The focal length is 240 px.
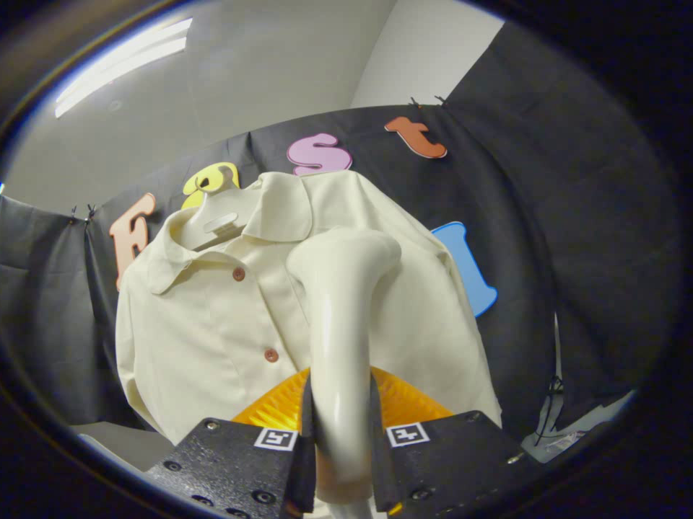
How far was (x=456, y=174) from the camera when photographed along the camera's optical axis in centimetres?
72.3

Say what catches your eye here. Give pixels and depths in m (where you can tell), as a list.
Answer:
- garment steamer (341, 310)
- white hanger (220, 216)
- cream shirt (207, 317): 0.206 m
- ceiling light (120, 66)

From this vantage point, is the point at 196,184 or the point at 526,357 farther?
the point at 196,184

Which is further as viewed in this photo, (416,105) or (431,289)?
(416,105)

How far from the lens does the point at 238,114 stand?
1.499 m

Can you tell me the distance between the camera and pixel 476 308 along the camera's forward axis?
21.89 inches

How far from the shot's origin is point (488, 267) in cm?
59.8

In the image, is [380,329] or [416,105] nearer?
[380,329]

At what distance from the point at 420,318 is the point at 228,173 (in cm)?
34.7

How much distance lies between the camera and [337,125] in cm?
77.6

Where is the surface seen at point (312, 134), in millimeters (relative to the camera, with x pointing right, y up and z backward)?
(-119, 525, -744)

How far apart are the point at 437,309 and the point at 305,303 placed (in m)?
0.132

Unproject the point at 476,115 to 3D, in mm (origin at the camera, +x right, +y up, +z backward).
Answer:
(631, 814, -810)

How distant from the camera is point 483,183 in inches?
26.72

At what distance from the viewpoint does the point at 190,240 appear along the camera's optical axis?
242mm

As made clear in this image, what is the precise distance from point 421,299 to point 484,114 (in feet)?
3.721

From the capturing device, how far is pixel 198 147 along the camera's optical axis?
5.100ft

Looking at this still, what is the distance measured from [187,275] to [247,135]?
790 mm
